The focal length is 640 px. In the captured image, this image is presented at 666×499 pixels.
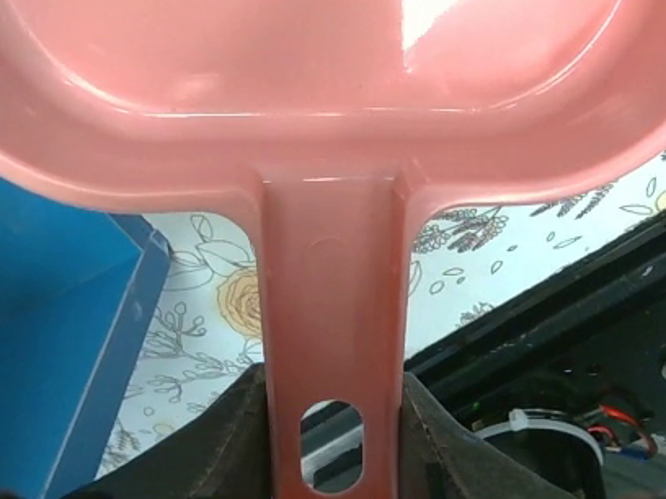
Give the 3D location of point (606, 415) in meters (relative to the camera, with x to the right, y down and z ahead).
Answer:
(0.113, 0.068, 0.258)

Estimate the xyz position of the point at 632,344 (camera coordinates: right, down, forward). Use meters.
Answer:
(0.111, 0.035, 0.233)

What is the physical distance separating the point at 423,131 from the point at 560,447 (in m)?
0.165

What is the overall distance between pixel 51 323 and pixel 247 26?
12.9cm

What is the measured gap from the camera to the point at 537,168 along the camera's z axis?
0.363 feet

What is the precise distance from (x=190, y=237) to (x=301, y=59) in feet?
0.341

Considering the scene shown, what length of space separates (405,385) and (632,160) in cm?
5.8

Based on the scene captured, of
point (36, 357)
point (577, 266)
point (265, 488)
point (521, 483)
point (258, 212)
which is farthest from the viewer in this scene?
point (577, 266)

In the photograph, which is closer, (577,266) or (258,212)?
(258,212)

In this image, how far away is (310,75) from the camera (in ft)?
0.409

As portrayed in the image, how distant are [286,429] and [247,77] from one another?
0.227 ft

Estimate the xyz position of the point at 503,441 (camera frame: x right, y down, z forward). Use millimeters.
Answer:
(67, 75, 245)

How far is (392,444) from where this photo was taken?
5.00 inches

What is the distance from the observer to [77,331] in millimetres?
190

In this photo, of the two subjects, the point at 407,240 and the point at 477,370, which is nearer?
the point at 407,240

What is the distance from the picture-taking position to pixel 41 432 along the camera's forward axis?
0.539ft

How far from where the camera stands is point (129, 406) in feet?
0.904

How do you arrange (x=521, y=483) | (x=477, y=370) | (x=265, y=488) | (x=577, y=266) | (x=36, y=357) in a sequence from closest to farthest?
(x=521, y=483) < (x=265, y=488) < (x=36, y=357) < (x=577, y=266) < (x=477, y=370)

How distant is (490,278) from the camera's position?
8.57 inches

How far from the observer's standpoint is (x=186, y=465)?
86 mm

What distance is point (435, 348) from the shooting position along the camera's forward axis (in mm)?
244

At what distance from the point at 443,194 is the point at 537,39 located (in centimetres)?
4.1

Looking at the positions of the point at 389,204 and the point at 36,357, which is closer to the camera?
the point at 389,204
